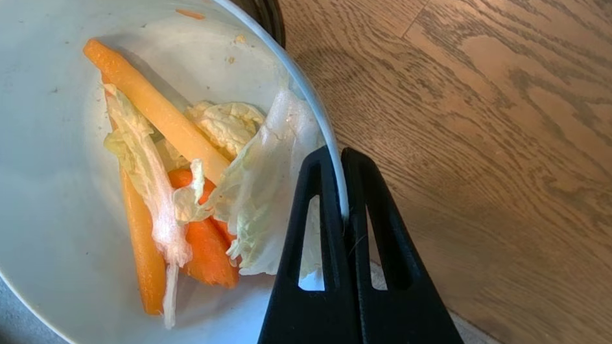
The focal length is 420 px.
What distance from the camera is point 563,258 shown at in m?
0.553

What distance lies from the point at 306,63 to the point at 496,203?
301 millimetres

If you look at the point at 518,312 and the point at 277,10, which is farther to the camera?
the point at 518,312

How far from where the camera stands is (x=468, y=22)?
0.460m

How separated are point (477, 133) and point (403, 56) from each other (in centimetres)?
13.1

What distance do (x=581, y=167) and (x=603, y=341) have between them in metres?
0.288

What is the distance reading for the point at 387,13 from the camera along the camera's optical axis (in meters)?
0.471

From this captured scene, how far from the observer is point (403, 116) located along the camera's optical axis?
51.4cm

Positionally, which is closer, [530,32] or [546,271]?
[530,32]

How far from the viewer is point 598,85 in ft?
1.512

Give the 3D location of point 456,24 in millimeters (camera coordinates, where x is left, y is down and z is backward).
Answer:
(-168, -163, -463)

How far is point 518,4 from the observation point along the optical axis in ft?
1.460

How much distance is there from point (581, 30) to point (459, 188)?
0.219 metres

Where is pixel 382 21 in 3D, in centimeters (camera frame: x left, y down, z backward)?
(-8.7, -17.1, -47.5)

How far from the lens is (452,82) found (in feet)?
1.600

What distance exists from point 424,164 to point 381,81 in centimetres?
12.1

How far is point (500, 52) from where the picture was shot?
46.6 cm

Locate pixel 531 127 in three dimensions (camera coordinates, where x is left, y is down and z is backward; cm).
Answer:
(-26.7, -5.2, -49.2)

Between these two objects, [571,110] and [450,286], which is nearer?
[571,110]

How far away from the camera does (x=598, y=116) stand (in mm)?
474

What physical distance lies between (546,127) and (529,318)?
29.1 cm
